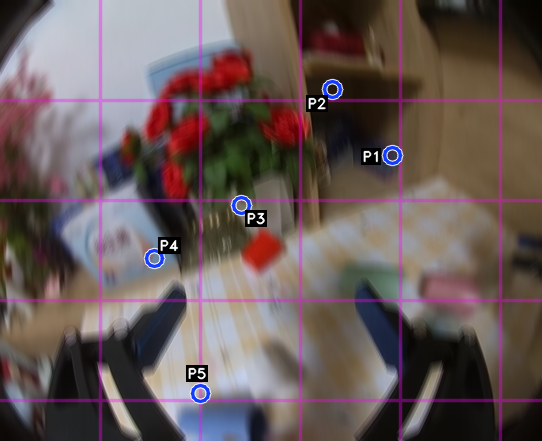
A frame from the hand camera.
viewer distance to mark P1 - 580 millimeters
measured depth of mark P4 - 479 millimeters
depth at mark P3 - 422 millimeters
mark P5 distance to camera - 229 millimeters
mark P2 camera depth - 635 millimeters
